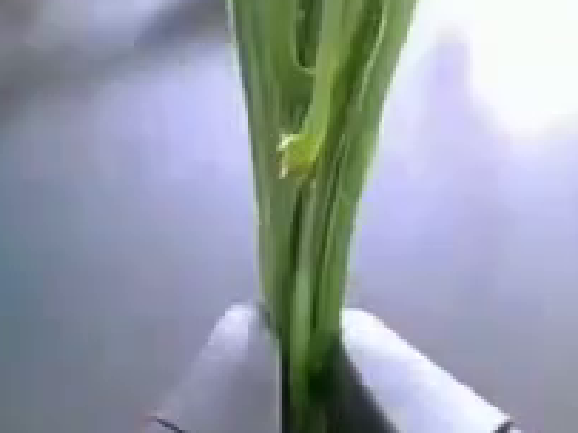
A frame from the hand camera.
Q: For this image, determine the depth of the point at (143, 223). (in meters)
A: 0.308 m
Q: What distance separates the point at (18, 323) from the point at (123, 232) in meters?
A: 0.046 m
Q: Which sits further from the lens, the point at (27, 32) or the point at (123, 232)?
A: The point at (27, 32)
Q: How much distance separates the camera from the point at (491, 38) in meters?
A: 0.355 m
